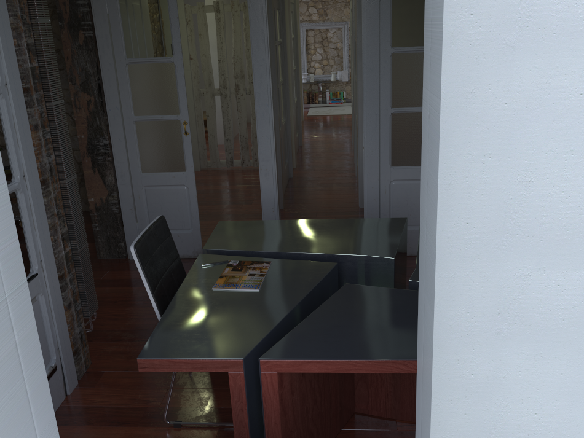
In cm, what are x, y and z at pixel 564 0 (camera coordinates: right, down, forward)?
(53, -43, 103)

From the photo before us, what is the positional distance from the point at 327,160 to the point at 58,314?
5.04 metres

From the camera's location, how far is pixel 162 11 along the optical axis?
386 centimetres

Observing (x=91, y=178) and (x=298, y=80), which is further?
(x=298, y=80)

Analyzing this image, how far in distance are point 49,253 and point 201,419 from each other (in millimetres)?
1103

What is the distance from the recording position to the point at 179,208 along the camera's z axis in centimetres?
438

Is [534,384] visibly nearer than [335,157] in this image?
Yes

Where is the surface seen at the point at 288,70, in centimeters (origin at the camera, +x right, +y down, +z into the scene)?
(-5, -173, 626)

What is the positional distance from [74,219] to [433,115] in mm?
2382

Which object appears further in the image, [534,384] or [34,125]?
[34,125]

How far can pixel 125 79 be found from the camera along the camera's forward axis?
404 centimetres

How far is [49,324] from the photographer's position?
2746mm

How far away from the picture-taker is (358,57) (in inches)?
196

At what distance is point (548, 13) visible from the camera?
105 cm

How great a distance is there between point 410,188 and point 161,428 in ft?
8.12

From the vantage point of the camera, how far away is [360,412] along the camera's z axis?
267 cm

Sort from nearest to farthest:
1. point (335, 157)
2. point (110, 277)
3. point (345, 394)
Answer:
point (345, 394)
point (110, 277)
point (335, 157)

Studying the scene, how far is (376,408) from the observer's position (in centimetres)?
263

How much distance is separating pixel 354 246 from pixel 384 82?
1.53 meters

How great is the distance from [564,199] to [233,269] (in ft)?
5.86

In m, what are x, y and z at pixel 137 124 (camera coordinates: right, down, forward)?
(-1.19, -0.73, 4.17)

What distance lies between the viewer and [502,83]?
110cm

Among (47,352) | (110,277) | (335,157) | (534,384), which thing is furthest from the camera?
(335,157)
